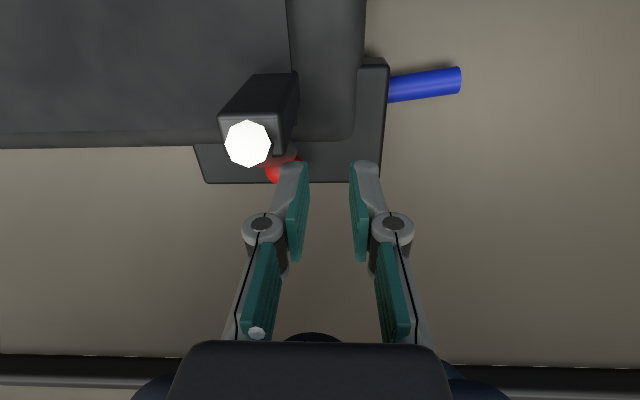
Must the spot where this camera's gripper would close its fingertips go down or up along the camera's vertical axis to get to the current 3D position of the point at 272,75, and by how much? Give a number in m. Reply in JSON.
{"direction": "up", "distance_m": 0.064}

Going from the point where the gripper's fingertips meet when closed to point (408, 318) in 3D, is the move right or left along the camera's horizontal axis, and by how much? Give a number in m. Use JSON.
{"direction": "right", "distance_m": 0.019}

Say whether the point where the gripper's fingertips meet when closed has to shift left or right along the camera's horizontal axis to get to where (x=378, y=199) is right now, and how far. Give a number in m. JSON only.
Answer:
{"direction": "right", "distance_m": 0.019}

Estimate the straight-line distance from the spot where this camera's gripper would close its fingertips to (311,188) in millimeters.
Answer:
108

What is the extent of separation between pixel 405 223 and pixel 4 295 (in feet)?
1.663

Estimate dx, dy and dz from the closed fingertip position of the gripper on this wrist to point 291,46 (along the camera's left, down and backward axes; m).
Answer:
(0.019, -0.080, -0.016)

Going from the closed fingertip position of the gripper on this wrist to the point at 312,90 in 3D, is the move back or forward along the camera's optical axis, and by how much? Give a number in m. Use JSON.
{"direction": "forward", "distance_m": 0.029}

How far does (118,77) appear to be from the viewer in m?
0.160

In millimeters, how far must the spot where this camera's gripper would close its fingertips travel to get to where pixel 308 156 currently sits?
68

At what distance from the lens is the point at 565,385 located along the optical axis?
0.387 meters

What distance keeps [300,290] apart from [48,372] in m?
0.418

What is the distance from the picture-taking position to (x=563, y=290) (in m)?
0.310

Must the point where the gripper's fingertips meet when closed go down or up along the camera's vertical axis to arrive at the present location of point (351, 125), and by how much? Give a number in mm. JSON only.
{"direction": "up", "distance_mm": 46}

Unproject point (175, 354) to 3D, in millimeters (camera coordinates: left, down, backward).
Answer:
(218, 233, -437)

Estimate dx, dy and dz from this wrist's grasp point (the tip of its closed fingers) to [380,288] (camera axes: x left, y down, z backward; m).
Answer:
(-0.015, 0.029, 0.043)

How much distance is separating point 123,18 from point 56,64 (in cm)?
5.1

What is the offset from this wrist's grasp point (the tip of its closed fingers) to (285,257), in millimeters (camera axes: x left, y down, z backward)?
(17, 23, 25)

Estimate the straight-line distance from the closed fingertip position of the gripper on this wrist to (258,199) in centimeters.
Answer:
13.0

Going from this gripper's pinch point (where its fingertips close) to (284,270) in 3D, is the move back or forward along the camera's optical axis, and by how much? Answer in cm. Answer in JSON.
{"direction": "back", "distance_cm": 2.3}

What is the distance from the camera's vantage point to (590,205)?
0.794 ft
